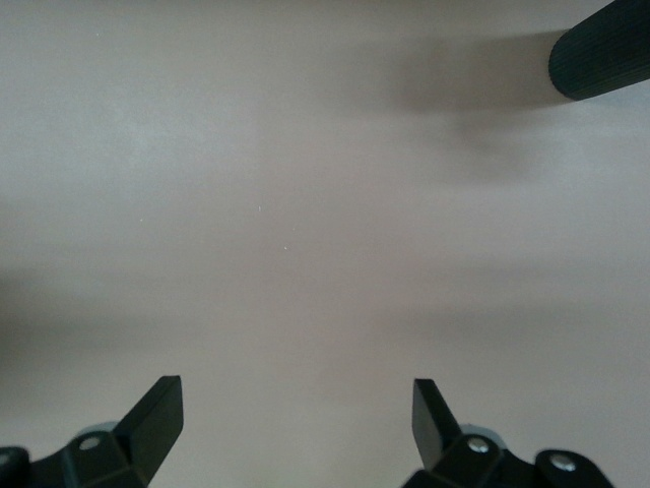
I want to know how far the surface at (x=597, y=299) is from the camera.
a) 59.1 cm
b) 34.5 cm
a
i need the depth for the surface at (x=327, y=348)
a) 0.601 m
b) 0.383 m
a
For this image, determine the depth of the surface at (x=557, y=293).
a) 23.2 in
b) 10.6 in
a
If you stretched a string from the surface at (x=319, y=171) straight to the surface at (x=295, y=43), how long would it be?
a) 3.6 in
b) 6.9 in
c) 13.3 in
b
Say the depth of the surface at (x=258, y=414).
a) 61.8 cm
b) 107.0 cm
a
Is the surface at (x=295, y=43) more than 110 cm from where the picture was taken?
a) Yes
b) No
b
